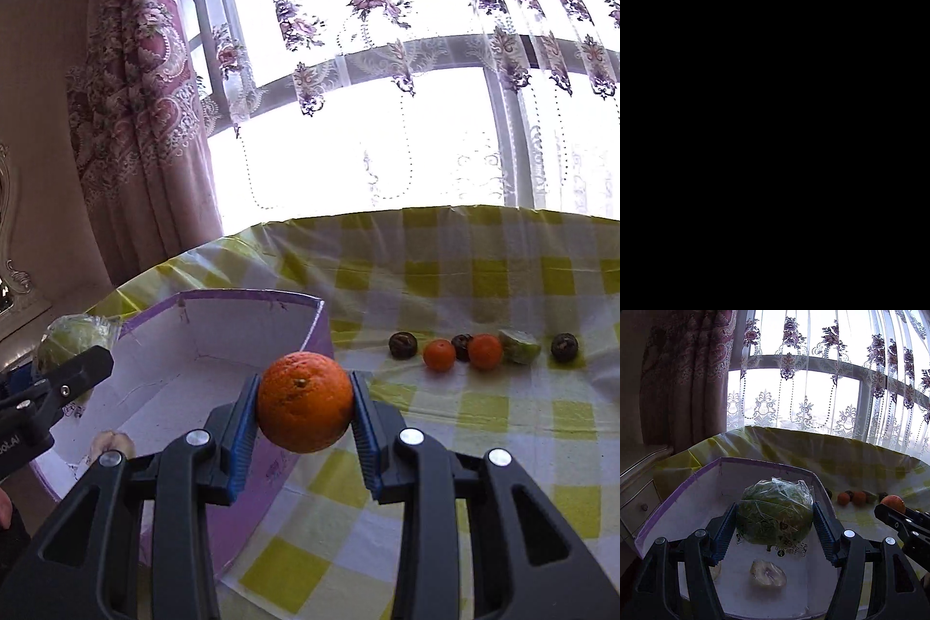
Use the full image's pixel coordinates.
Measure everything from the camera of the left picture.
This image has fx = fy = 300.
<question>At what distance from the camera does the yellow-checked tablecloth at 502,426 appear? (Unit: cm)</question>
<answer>24.5 cm</answer>
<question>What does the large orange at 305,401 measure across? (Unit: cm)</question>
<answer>3.4 cm</answer>
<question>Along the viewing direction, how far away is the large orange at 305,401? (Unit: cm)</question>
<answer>9.5 cm</answer>
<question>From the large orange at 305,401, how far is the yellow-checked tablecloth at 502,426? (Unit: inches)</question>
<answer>10.6 in</answer>
